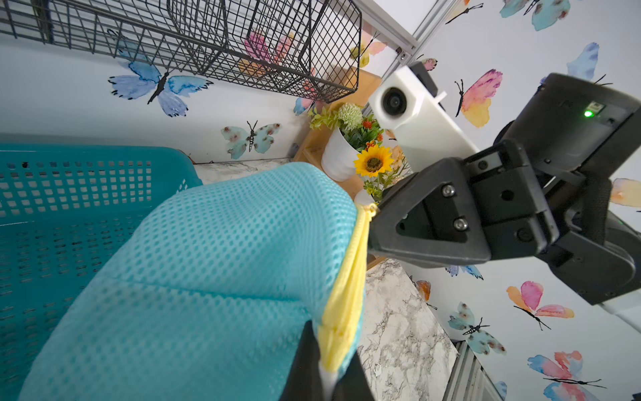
Question: distance camera the rigid teal plastic basket at (69, 208)
Answer in mm. Roughly is fine.
Answer: ~321 mm

Question: What margin of depth does the surface at (408, 292) have over the laundry bag at (214, 271)? Answer in mm. Roughly is fine.
Answer: ~576 mm

Question: Let me know the depth of the surface at (545, 305). Answer in mm. Roughly is fine.
Answer: ~547 mm

Question: Range to the surface at (418, 218)? Answer in mm. Roughly is fine.
Answer: ~149 mm

